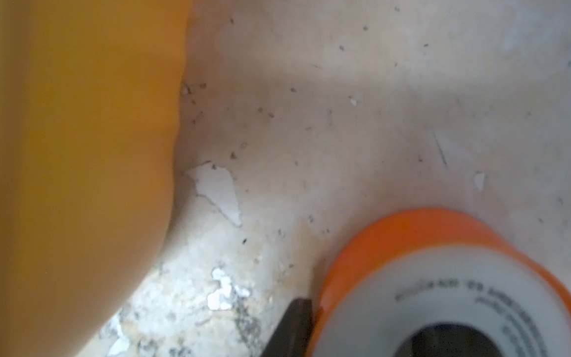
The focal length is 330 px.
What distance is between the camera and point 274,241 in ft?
0.341

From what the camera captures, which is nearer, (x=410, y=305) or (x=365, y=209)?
(x=410, y=305)

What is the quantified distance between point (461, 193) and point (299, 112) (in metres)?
0.053

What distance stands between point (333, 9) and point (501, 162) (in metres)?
0.065

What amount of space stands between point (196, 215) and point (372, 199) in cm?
5.2

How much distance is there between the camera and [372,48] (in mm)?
89

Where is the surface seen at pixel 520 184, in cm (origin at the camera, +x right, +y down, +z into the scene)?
(7.0, 0.2, 8.9)

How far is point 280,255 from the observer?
0.104 metres

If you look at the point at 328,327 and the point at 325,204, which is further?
the point at 325,204

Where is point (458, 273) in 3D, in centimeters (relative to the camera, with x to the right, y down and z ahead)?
(3.7, 1.9, 6.7)

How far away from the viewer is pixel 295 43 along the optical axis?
0.092 m

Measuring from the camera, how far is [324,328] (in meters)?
0.074

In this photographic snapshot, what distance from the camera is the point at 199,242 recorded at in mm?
108

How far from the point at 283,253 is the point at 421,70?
0.212ft

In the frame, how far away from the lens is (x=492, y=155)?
89mm

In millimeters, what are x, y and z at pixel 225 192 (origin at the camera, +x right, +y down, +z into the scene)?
(-16, 3, 103)

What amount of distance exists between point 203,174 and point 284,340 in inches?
1.87

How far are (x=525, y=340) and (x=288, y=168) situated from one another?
69 mm

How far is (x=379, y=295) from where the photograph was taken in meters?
0.071

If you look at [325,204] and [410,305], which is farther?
[325,204]

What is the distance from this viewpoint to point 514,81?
0.274ft
